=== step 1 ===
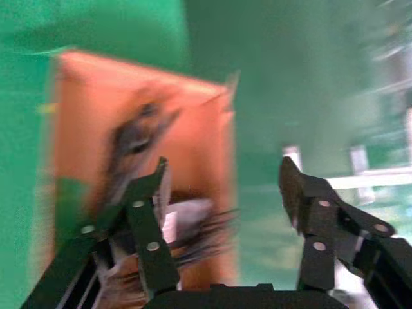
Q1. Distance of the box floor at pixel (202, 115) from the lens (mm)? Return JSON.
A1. {"result_mm": 413}

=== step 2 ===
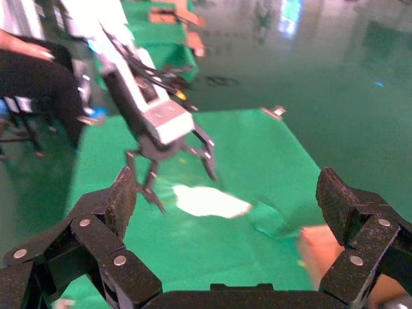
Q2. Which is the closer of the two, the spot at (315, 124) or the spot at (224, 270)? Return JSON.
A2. {"result": "spot at (224, 270)"}

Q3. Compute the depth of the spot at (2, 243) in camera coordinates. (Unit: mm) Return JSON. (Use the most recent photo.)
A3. {"result_mm": 1269}

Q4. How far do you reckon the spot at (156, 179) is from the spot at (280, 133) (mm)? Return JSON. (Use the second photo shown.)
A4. {"result_mm": 411}

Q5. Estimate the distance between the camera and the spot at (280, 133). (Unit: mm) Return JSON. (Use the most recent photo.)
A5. {"result_mm": 849}

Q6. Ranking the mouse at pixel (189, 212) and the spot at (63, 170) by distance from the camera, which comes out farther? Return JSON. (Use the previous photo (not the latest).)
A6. {"result": "mouse at pixel (189, 212)"}

